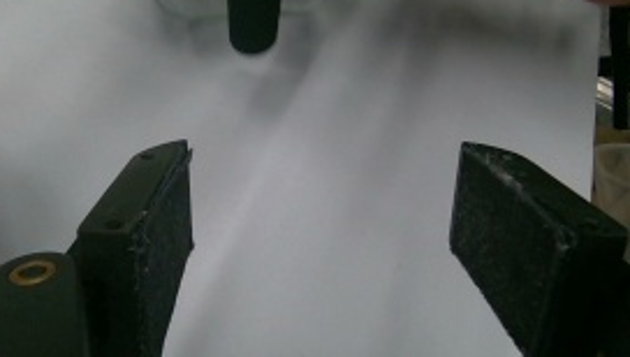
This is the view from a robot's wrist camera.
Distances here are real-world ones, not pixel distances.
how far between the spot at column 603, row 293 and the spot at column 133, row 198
about 0.073 m
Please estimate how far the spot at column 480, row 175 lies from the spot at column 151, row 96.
about 0.137 m
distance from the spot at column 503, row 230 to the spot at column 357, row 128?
about 0.133 m
